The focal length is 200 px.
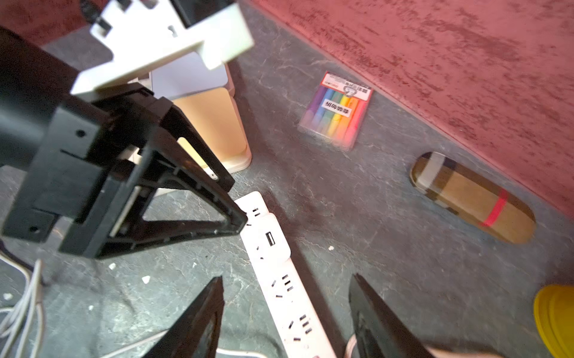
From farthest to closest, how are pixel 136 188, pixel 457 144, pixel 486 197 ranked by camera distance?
pixel 457 144, pixel 486 197, pixel 136 188

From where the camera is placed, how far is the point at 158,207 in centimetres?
29.1

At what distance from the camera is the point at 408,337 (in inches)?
2.47

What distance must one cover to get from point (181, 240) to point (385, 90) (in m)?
0.45

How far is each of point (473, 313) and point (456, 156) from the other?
219mm

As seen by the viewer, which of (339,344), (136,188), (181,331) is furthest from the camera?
(339,344)

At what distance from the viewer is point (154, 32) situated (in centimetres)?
9.7

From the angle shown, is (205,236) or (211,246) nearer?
(205,236)

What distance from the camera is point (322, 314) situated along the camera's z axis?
0.25 metres

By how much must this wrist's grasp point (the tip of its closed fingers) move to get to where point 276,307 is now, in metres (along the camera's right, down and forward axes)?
(-0.008, 0.086, 0.128)

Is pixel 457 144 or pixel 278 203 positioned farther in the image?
pixel 457 144

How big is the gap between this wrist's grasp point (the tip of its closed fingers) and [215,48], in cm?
11.9

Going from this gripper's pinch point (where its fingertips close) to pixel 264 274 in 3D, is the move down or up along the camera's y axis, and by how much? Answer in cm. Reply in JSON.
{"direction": "down", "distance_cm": 5.8}

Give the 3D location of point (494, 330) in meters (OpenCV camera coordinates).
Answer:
(0.258, 0.177, 0.245)

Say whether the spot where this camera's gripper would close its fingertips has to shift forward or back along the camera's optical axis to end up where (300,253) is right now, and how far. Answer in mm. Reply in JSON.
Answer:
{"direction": "forward", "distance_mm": 178}

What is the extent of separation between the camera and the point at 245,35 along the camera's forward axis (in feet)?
0.36

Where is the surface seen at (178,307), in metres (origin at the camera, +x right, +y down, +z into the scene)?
(-0.127, 0.150, 0.244)

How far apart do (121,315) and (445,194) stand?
442 millimetres

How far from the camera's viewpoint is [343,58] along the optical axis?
441mm

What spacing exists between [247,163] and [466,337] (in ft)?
1.14

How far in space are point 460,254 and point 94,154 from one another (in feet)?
1.30

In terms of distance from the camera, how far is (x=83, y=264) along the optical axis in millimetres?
259

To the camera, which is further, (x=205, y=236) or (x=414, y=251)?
(x=414, y=251)

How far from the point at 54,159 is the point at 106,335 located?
0.26 m

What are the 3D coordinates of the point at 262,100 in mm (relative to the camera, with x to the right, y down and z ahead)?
(-40, -131, 376)

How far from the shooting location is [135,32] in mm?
97

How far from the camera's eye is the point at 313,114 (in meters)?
0.35
